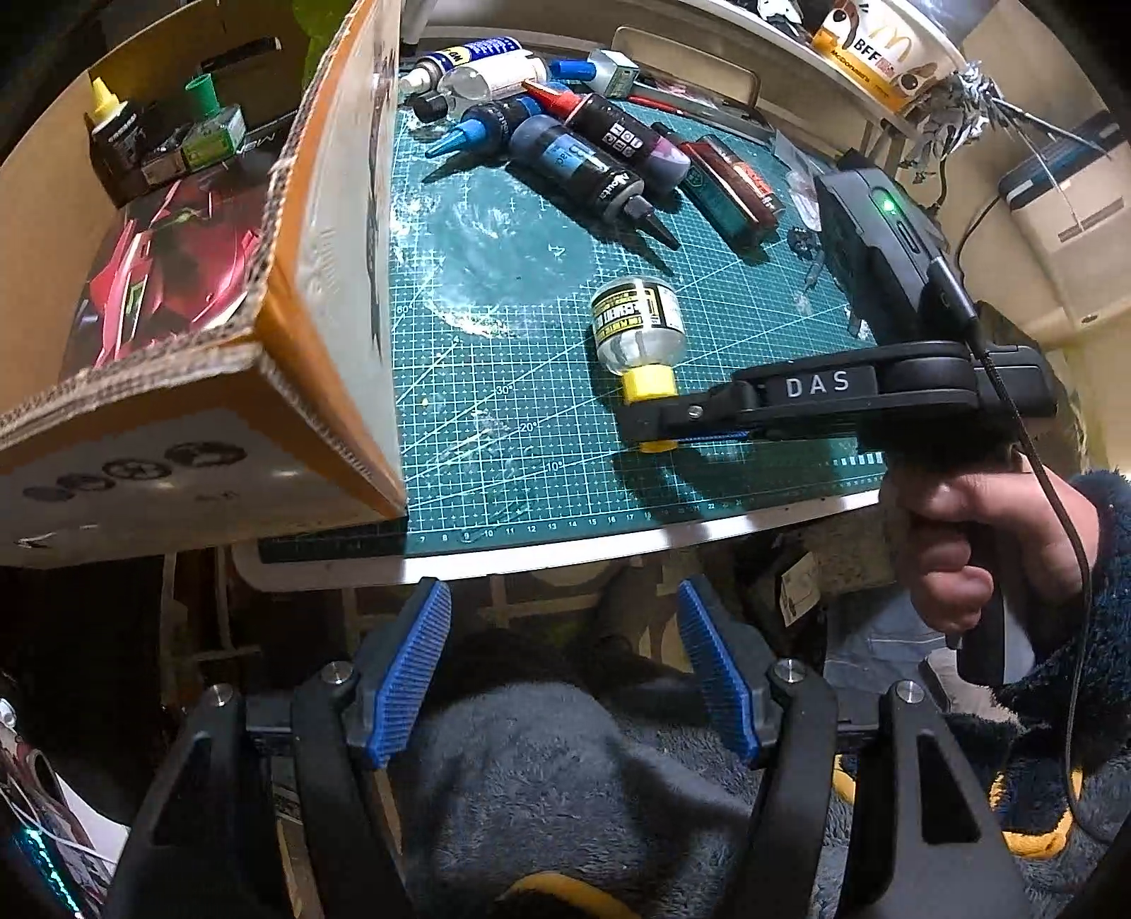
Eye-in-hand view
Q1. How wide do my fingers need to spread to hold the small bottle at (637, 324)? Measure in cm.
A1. 4.3

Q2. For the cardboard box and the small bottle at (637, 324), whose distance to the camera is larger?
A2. small bottle

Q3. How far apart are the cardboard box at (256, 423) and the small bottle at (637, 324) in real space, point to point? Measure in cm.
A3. 17.0

